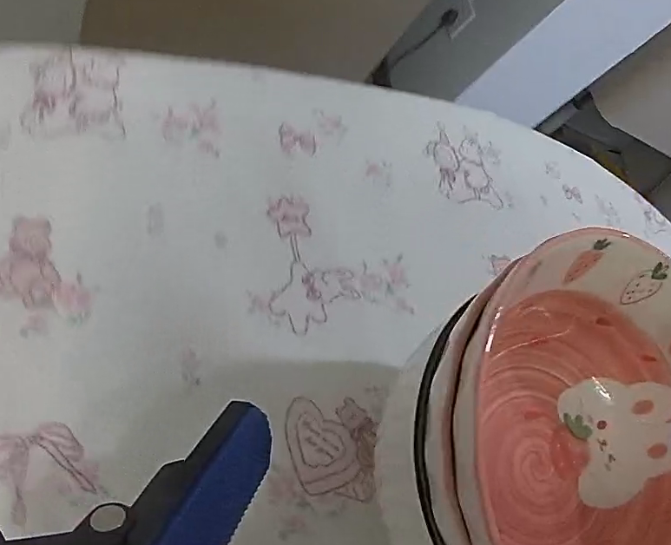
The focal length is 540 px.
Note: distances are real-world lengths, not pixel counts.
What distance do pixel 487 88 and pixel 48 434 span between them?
1.086 meters

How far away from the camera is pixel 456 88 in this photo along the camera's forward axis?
107.5 centimetres

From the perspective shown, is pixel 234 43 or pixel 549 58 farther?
pixel 549 58

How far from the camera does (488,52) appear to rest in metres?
0.994

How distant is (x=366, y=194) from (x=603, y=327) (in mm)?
112

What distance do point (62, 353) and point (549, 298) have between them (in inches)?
5.87

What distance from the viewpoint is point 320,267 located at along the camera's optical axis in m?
0.200

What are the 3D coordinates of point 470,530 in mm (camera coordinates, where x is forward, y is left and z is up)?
(98, -25, -53)

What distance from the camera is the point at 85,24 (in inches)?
28.60

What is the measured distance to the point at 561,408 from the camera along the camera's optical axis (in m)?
0.169

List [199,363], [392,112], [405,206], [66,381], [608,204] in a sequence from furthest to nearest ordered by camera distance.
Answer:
[608,204] > [392,112] > [405,206] > [199,363] > [66,381]

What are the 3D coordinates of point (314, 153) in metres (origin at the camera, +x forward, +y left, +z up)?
(0.222, 0.010, 0.050)

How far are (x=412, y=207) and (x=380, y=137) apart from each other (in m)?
0.038

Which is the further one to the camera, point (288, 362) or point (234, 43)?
point (234, 43)

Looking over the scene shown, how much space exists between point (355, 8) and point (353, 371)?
0.713 meters

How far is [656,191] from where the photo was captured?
1.795 meters

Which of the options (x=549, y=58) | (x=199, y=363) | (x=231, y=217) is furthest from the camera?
(x=549, y=58)

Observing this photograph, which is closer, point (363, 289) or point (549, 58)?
point (363, 289)

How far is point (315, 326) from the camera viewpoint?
0.619 ft

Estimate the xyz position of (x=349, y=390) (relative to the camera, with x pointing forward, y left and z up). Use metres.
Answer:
(0.184, -0.004, -0.041)

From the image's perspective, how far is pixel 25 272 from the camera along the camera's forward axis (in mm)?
148

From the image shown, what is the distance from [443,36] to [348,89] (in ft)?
3.376

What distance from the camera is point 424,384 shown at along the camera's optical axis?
0.408 ft
